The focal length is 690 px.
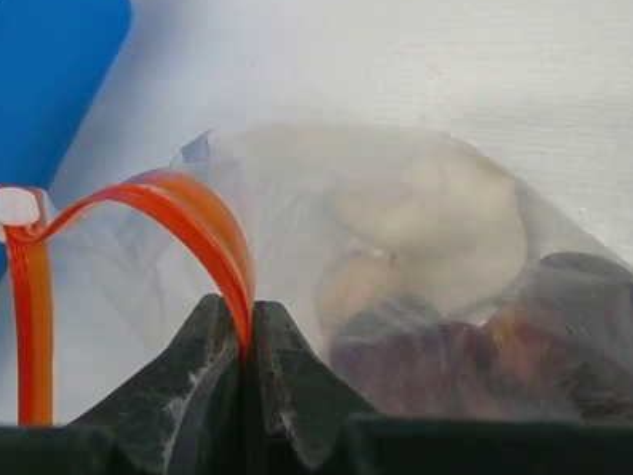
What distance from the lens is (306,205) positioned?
0.384 meters

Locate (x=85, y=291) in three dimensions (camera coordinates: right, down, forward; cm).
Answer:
(-15.2, 3.6, 44.2)

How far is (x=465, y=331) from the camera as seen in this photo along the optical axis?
1.115 ft

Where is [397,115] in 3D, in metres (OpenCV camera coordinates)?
(0.042, -0.065, 0.371)

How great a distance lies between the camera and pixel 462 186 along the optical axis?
1.149 feet

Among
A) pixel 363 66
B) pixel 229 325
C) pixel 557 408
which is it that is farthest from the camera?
pixel 363 66

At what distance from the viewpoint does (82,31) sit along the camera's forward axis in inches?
16.55

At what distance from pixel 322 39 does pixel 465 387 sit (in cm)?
20.8

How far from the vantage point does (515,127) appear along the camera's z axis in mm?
345

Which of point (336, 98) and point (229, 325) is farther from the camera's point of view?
point (336, 98)

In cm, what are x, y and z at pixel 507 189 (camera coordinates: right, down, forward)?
(9.1, -2.3, 34.1)

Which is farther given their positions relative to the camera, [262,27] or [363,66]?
[262,27]

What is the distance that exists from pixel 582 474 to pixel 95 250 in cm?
44.4

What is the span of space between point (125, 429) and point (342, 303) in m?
0.285

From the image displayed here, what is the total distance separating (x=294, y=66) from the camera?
0.403 meters

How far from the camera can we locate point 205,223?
142 millimetres

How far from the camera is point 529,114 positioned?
34.4 cm

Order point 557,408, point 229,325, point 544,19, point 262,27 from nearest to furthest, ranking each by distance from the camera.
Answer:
point 229,325, point 557,408, point 544,19, point 262,27

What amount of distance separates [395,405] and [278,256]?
0.102 meters

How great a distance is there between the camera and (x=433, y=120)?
1.190 feet

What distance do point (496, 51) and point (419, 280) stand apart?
4.79 inches

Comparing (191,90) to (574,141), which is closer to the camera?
(574,141)

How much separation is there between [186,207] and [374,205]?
232 millimetres
